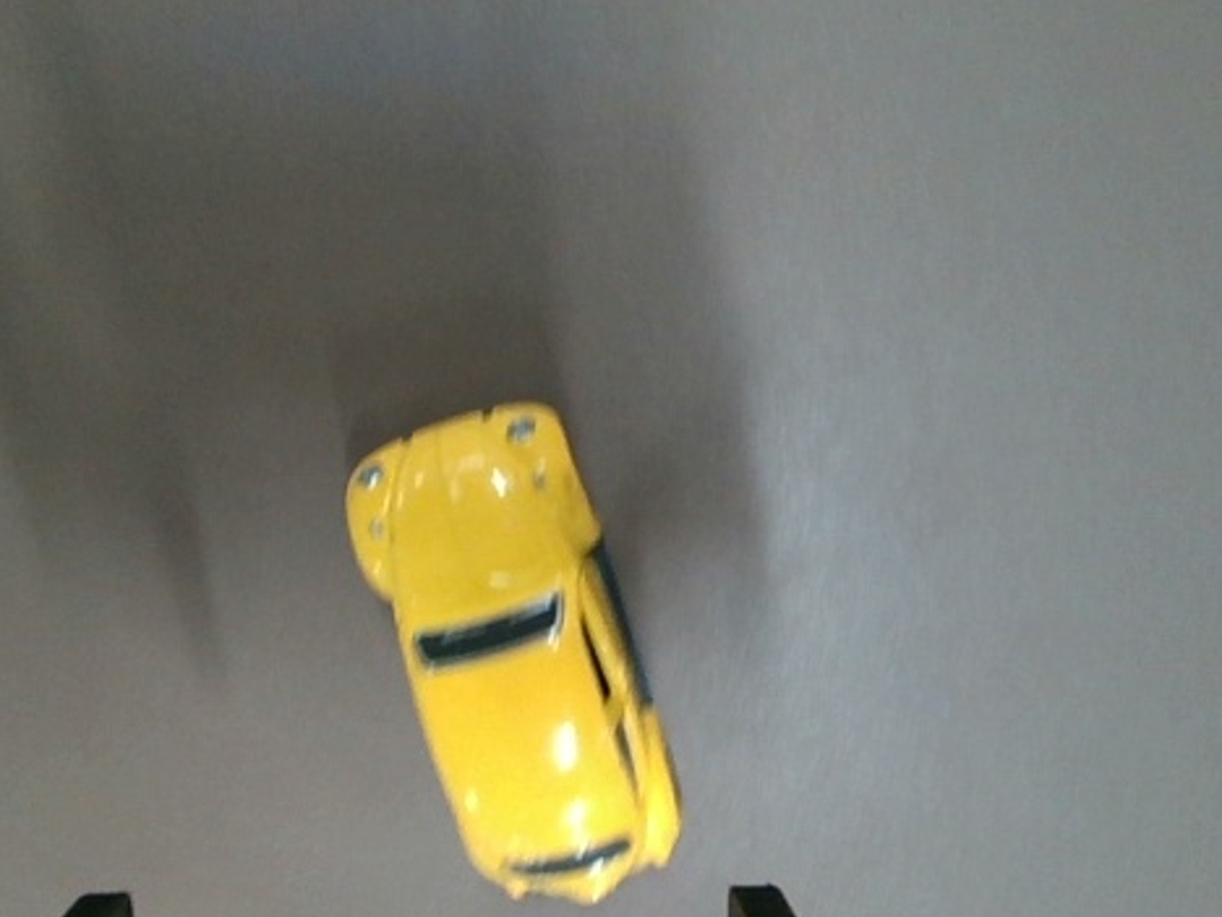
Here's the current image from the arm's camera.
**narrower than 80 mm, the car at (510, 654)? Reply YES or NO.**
YES.

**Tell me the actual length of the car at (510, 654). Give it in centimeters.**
I make the car at (510, 654) about 9.8 cm.

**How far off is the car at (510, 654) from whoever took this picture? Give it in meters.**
0.184 m from the camera.

